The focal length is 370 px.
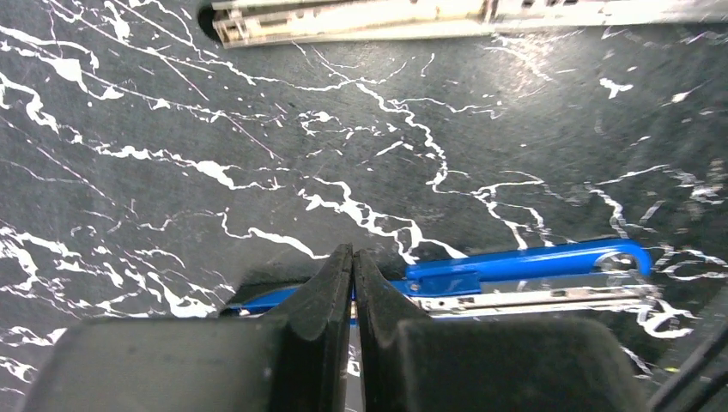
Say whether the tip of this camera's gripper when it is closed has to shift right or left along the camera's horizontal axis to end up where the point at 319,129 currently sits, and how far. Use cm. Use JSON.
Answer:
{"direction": "left", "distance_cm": 2.1}

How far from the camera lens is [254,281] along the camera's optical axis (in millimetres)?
283

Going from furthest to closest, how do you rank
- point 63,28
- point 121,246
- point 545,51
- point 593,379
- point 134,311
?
point 134,311 > point 121,246 > point 63,28 > point 545,51 > point 593,379

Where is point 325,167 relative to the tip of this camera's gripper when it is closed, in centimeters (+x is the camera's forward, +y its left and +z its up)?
(9.1, 1.8, 4.5)

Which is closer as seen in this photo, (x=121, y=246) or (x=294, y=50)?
(x=294, y=50)

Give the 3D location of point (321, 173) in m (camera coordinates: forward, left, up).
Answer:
(0.242, 0.023, 0.023)

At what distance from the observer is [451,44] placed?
20.3 cm

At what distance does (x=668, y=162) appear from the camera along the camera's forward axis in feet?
0.700

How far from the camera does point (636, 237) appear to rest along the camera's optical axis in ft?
0.768

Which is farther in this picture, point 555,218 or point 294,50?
point 555,218

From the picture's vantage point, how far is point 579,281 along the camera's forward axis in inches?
9.39

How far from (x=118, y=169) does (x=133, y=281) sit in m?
0.096

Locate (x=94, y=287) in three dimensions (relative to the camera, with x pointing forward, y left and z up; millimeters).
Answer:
(306, 219, -65)

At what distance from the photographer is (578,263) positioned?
236mm

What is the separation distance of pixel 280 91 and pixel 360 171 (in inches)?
2.71

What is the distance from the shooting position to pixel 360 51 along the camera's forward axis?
21.0 cm

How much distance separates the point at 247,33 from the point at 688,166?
0.266 metres

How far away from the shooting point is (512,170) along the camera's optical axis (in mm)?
227

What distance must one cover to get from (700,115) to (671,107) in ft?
0.052

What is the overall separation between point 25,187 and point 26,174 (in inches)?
0.45

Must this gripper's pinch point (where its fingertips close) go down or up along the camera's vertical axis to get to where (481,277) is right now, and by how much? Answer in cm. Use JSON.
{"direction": "down", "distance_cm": 2.9}

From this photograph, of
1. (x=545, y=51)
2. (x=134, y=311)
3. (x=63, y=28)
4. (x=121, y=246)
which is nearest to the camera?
(x=545, y=51)

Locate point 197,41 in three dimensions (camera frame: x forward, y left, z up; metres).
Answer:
(0.217, 0.094, 0.099)

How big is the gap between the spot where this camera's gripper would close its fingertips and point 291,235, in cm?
12.2

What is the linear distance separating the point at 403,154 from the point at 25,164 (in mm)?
271

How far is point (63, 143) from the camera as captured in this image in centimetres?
25.5
